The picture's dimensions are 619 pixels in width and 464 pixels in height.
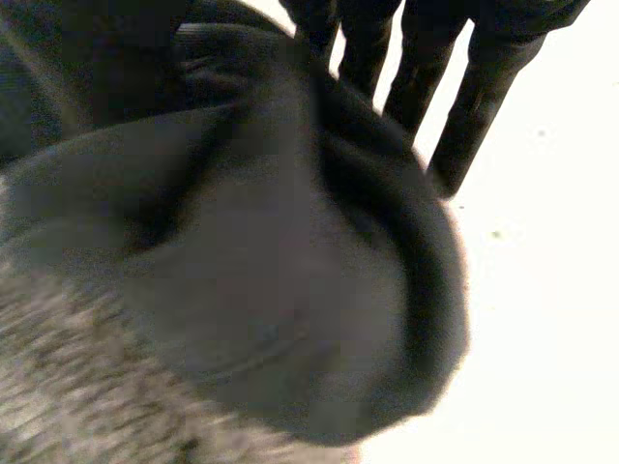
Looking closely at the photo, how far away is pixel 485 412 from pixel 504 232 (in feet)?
0.709

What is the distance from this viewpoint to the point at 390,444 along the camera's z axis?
44.9 centimetres

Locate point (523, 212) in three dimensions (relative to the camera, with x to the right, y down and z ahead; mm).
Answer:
(270, -21, 470)

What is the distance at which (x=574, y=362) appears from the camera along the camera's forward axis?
44.4cm

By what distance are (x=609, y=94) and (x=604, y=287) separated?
245mm

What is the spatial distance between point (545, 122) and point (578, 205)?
11.3cm

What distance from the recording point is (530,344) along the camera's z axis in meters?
0.451

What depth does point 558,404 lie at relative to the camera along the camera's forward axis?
44.0 cm

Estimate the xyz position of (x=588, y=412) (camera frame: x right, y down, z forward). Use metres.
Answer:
(0.326, 0.212, 0.436)

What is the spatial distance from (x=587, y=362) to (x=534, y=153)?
0.258m

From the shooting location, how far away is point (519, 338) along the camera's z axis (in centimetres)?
45.2

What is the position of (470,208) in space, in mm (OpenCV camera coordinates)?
(206, -26, 476)

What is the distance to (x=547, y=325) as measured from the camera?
452 millimetres

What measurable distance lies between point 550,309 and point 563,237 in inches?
3.54

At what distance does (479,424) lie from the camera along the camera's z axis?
44.4cm

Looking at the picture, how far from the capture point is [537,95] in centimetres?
48.7

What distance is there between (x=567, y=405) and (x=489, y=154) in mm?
312

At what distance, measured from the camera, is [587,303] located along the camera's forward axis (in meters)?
0.451
